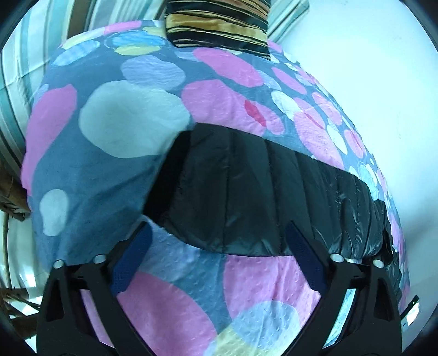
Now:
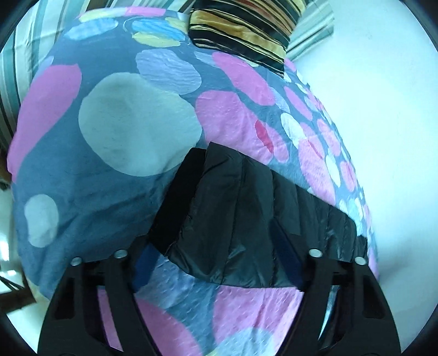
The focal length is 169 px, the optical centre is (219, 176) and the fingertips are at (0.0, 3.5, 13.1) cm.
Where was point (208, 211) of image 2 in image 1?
[198, 182]
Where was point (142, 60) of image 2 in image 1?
[127, 68]
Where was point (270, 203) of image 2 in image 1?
[265, 169]
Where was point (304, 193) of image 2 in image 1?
[306, 159]
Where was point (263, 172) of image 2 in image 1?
[254, 142]
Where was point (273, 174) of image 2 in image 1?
[267, 143]
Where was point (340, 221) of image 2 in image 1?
[351, 184]
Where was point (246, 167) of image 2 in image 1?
[235, 139]
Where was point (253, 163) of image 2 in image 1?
[242, 135]
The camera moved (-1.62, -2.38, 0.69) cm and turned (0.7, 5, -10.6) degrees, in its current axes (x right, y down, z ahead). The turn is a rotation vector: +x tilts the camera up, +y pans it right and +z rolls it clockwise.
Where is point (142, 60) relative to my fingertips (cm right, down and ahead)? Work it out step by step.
Match in image 1: (127, 68)
Lens distortion: too large to triangulate
Depth ≈ 14.5 cm
Right of the camera ≈ -8.8 cm
Down from the camera ≈ -13.2 cm
Offset = (right, down, depth) − fingertips = (-8.8, -13.2, 14.5) − (0.0, 3.5, 13.1) = (-8.8, -16.7, 1.4) cm
Between the fingers? no
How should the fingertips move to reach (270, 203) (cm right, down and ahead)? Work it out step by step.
Match in image 1: (265, 169)
Lens distortion: small
With the camera's turn undone = (265, 169) rotated by (-0.7, -5, 10.6) degrees = (250, 178)
Parallax in y = 178 − 203 = -25 px
Pixels from centre = 178 − 176 = 2 px
Depth = (focal length × move down − pixels from centre × move ahead) / parallax = (169 × (-2.38) − 2 × 0.69) / (-25) = (-402.22 − 1.38) / (-25) = -403.6 / (-25) = 16.1 cm
Right of the camera ≈ 5.1 cm
Down from the camera ≈ 2.6 cm
Offset = (right, down, depth) − fingertips = (5.1, 2.6, 16.1) − (0.0, 3.5, 13.1) = (5.1, -0.9, 3.0) cm
Between the fingers? no
